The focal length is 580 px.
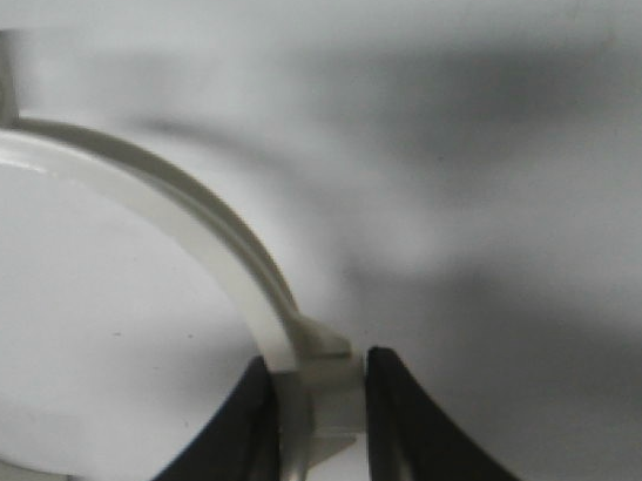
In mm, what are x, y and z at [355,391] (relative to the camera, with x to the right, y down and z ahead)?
(7, 30, 114)

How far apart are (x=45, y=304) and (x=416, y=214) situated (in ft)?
0.354

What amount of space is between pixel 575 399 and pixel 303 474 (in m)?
0.087

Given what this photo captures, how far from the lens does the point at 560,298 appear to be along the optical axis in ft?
0.511

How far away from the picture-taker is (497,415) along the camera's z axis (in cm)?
16.3

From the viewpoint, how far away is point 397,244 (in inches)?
6.13

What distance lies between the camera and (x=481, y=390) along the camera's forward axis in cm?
16.2

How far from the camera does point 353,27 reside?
0.478 feet

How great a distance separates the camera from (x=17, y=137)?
3.95 inches

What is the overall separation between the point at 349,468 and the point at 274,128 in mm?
100

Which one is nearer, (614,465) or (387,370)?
(387,370)

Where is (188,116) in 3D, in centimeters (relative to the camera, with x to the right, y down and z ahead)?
(-3.5, -3.3, 15.3)

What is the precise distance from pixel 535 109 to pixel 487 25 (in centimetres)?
2.4

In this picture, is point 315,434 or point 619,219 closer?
point 315,434

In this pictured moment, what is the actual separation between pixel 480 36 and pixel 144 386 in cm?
13.2

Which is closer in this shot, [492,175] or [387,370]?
[387,370]

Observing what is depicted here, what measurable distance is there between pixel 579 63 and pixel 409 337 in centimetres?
8.2

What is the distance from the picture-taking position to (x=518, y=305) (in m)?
0.157

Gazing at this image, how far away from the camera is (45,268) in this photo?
0.539 feet

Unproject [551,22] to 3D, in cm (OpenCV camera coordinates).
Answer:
(5.6, -5.3, 14.2)

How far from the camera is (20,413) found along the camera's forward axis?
173 mm
